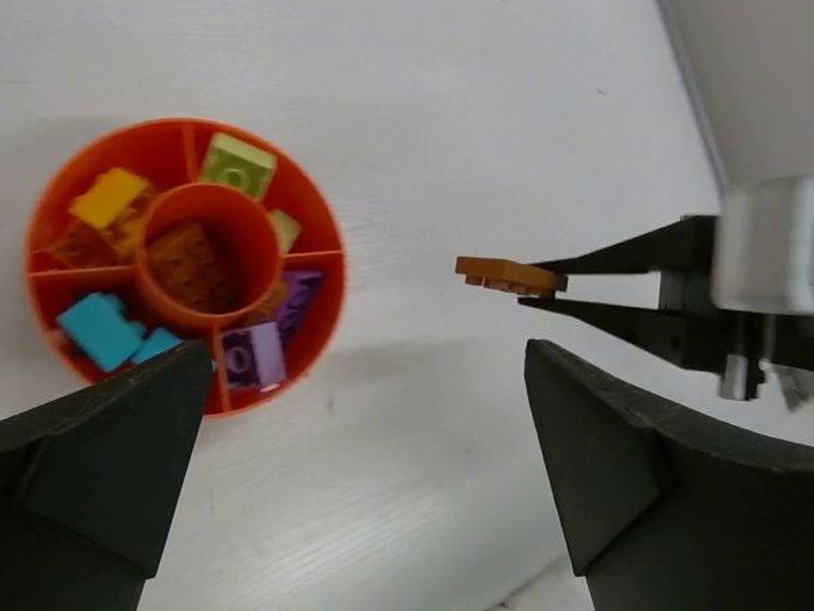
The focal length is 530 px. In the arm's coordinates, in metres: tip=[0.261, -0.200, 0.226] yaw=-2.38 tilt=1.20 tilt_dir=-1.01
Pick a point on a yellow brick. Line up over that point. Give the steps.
Yellow brick: pixel (117, 187)
Going straight down, the gripper lands at: (252, 389)
Offset right in the picture: about -0.072 m
Offset up in the picture: about 0.093 m
Picture right, in the arm's axes = (cos(yaw), sin(yaw)) = (cos(-2.38), sin(-2.38)) = (-0.724, -0.690)
Picture up, in the arm's axes = (-sin(yaw), cos(yaw)) = (0.690, -0.724)
Move = offset right * picture right + offset up * picture up = -0.072 * (-0.724, -0.690) + 0.093 * (0.690, -0.724) = (0.116, -0.018) m
New position = tip + move = (0.261, -0.200) + (0.116, -0.018) = (0.377, -0.218) m
Length of the move = sqrt(0.116^2 + (-0.018)^2) = 0.117 m
Lined up already (within 0.02 m)? 0.117 >= 0.02, so no
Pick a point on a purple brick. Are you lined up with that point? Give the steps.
Purple brick: pixel (252, 350)
Going straight down, the gripper lands at: (252, 389)
Offset right in the picture: about -0.001 m
Offset up in the picture: about 0.019 m
Picture right, in the arm's axes = (cos(yaw), sin(yaw)) = (cos(-2.38), sin(-2.38)) = (-0.724, -0.690)
Picture up, in the arm's axes = (-sin(yaw), cos(yaw)) = (0.690, -0.724)
Move = offset right * picture right + offset up * picture up = -0.001 * (-0.724, -0.690) + 0.019 * (0.690, -0.724) = (0.014, -0.013) m
New position = tip + move = (0.261, -0.200) + (0.014, -0.013) = (0.275, -0.213) m
Length of the move = sqrt(0.014^2 + (-0.013)^2) = 0.019 m
Lined up (within 0.02 m)? 0.019 < 0.02, so yes
